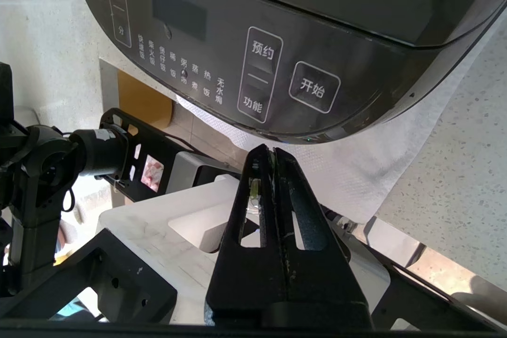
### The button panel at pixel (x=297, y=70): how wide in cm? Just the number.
2.2

